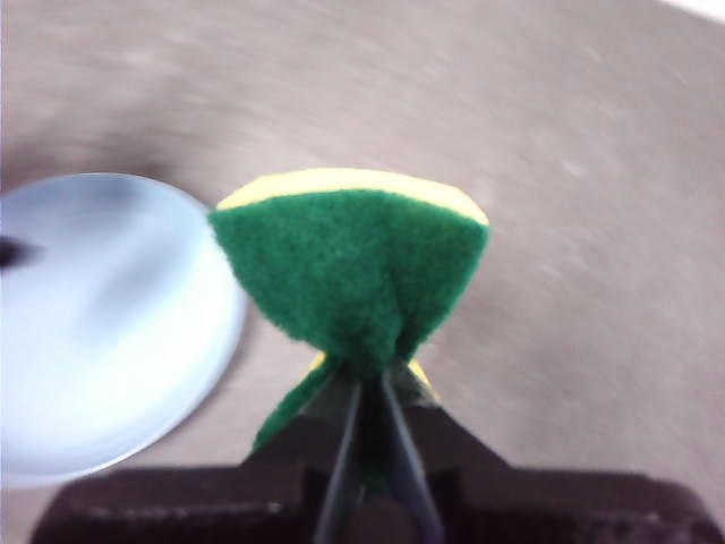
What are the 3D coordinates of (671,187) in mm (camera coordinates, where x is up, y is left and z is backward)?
(72, -260, -446)

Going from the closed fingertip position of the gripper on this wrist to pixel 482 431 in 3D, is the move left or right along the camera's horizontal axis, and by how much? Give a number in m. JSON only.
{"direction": "right", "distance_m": 0.072}

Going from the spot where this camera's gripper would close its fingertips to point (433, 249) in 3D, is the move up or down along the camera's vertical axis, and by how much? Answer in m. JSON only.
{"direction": "up", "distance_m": 0.034}

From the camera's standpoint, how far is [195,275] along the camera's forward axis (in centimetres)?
35.5

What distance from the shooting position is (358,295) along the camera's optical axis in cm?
11.5

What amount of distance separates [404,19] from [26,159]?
356 millimetres

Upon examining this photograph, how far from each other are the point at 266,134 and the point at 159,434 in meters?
0.248

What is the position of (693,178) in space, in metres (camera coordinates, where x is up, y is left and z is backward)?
(0.081, -0.284, -0.453)

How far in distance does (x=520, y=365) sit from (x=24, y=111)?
17.01 inches

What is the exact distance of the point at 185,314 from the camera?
34.5 cm

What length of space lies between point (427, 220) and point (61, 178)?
13.34 inches

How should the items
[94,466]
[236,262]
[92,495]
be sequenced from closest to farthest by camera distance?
[92,495] < [236,262] < [94,466]

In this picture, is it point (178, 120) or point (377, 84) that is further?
point (377, 84)

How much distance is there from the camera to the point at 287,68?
46.0 centimetres

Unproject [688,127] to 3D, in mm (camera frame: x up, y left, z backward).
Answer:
(134, -295, -479)

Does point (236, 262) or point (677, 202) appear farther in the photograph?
point (677, 202)

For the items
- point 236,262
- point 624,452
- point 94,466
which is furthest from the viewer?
point 624,452

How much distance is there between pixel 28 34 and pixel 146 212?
228mm

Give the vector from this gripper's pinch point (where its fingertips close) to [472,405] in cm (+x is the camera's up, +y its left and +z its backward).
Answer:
(-6.2, -6.8, -22.4)

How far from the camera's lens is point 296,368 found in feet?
1.134

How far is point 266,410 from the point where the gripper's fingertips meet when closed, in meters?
0.228

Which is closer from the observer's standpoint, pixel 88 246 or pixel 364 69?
pixel 88 246

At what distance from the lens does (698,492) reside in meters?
0.337

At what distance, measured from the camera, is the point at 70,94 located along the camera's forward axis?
421mm

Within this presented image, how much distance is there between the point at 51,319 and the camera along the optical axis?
1.098 feet

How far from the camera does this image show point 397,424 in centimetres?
9.4

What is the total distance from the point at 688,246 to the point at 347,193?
40.7cm
